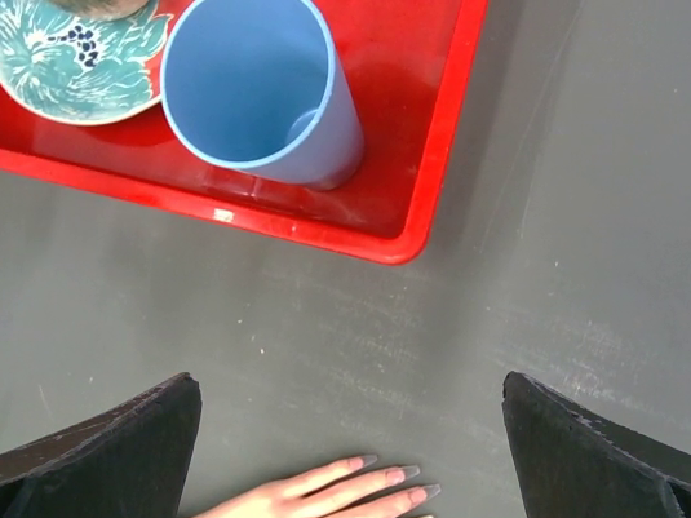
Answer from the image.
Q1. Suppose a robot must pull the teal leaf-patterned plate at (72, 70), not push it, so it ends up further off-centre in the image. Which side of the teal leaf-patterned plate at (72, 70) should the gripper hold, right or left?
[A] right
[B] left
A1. [B] left

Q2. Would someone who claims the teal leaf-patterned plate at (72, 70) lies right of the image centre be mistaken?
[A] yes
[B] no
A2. [A] yes

